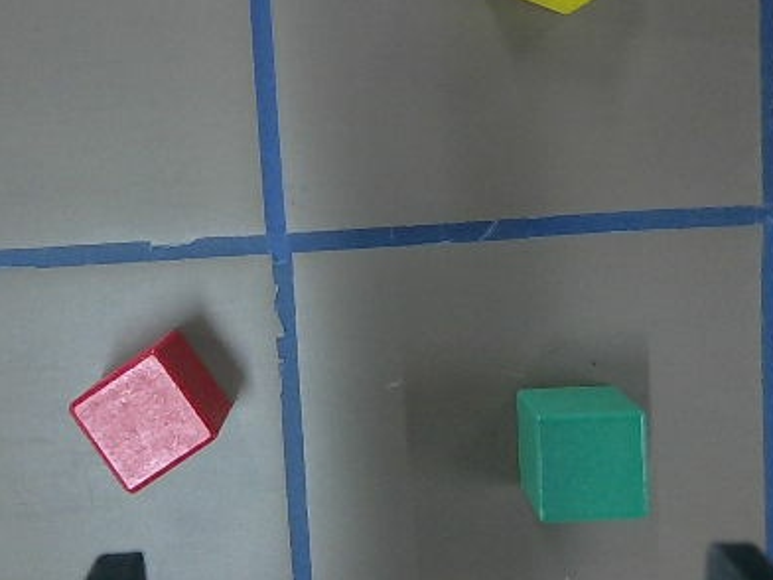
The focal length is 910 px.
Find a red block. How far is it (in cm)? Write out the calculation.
Location: (160, 405)
Endpoints: (99, 450), (209, 374)
Size in the image = √((209 - 99)² + (450 - 374)²) = 134 px
Actual size ≈ 6.2 cm
Distance from the camera = focal length × actual size / size in the image = 910 × 6.2 / 134 = 42.1 cm
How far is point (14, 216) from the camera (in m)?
0.447
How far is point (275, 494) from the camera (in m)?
0.459
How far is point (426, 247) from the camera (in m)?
0.448
